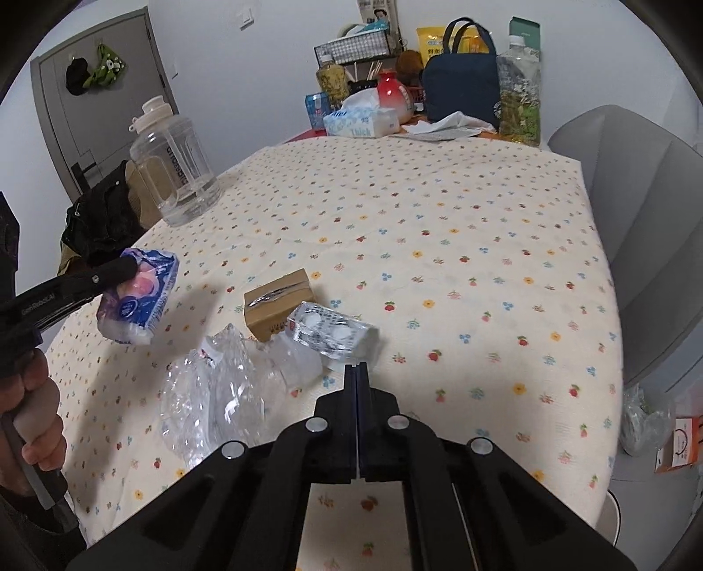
### the camera and the point at column 227, row 185 less than 100 cm apart?
A: No
B: Yes
B: Yes

### Which has the lower depth value, the point at column 389, row 86 or the wrapper located at column 140, row 299?
A: the point at column 389, row 86
B: the wrapper located at column 140, row 299
B: the wrapper located at column 140, row 299

### Is the small brown carton located at column 281, row 302 nearer than 10 cm to the camera or not?
A: Yes
B: No
B: No

